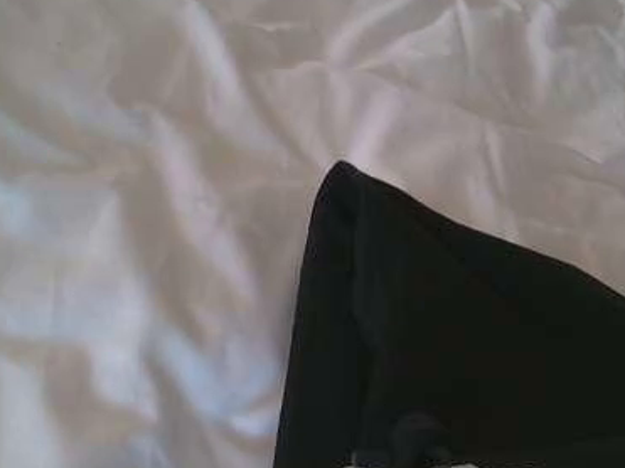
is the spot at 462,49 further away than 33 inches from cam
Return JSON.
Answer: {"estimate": false}
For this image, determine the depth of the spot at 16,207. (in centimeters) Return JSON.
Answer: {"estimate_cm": 27.5}
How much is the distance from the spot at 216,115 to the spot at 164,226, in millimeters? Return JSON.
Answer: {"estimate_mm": 106}
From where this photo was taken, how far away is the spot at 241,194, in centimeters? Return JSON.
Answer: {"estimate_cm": 34.5}
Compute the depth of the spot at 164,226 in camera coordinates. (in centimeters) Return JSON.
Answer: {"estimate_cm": 30.2}
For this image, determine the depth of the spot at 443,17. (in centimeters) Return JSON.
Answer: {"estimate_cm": 65.4}
